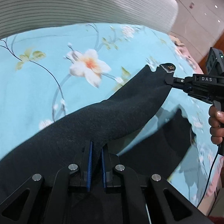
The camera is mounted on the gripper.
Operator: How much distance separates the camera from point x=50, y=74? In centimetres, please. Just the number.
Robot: 23
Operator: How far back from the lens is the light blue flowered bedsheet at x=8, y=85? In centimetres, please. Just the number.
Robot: 17
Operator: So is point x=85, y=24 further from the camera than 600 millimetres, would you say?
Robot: no
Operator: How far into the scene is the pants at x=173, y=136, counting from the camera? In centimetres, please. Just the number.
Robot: 29
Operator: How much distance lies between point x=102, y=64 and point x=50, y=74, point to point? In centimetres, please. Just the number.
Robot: 14
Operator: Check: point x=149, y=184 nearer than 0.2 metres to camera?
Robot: yes
